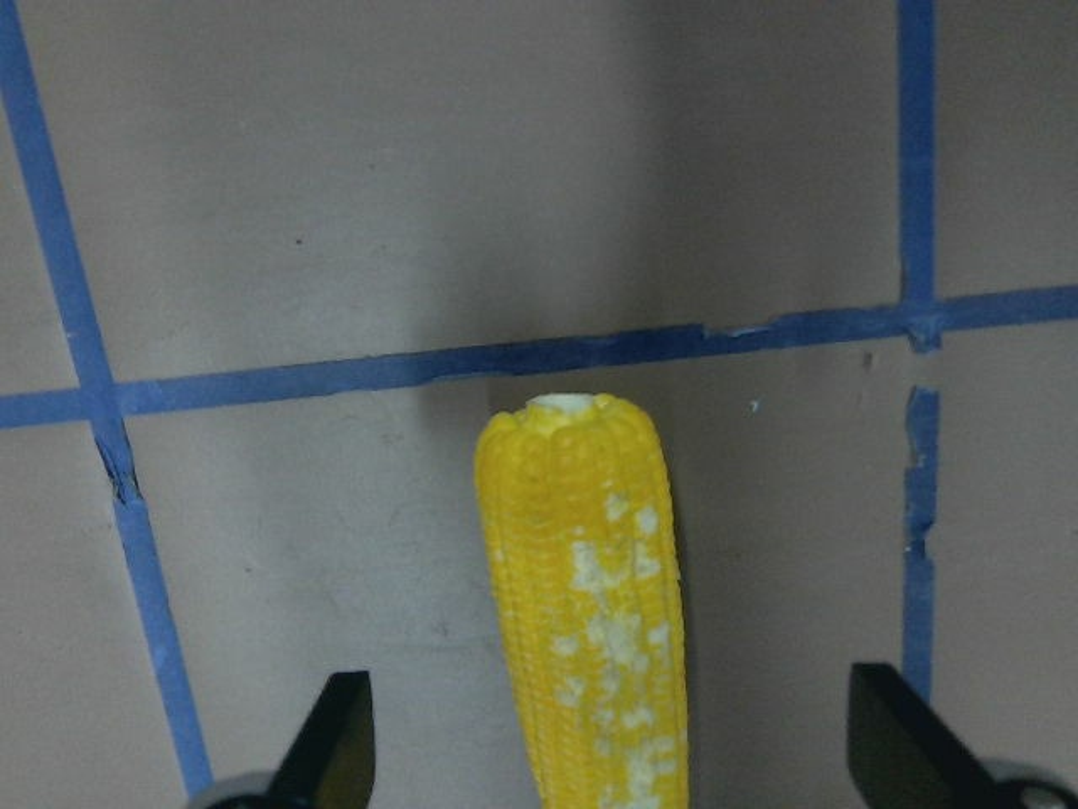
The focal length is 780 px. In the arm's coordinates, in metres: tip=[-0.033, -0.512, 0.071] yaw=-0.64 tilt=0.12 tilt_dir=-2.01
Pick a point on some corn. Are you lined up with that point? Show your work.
Corn: at (570, 471)
Going straight down, the gripper lands at: (591, 608)
Error right in the picture ≈ -0.005 m
Error up in the picture ≈ 0.035 m
Picture right, in the arm's axes = (cos(yaw), sin(yaw)) = (cos(-0.64), sin(-0.64)) = (0.802, -0.597)
Picture up, in the arm's axes = (-sin(yaw), cos(yaw)) = (0.597, 0.802)
Move = error right × picture right + error up × picture up = -0.005 × (0.802, -0.597) + 0.035 × (0.597, 0.802) = (0.017, 0.031) m
New position = tip + move = (-0.033, -0.512) + (0.017, 0.031) = (-0.016, -0.481) m
Distance to move = √(0.017² + 0.031²) = 0.035 m
Lined up (within 0.02 m)? 0.035 ≥ 0.02, so no
